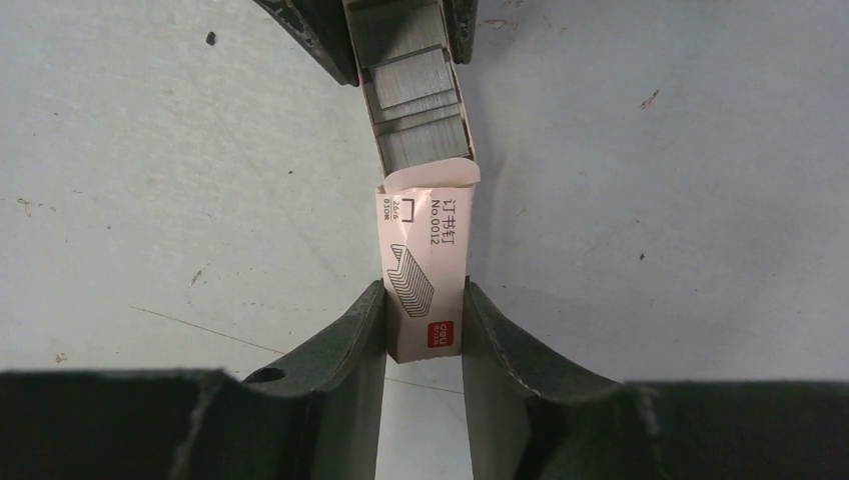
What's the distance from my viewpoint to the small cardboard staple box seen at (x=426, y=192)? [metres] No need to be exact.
Approx. 0.12 metres
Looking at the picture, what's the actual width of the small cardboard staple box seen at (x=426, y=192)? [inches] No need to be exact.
Approx. 1 inch
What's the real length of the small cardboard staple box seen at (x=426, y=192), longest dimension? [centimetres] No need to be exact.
Approx. 6 centimetres
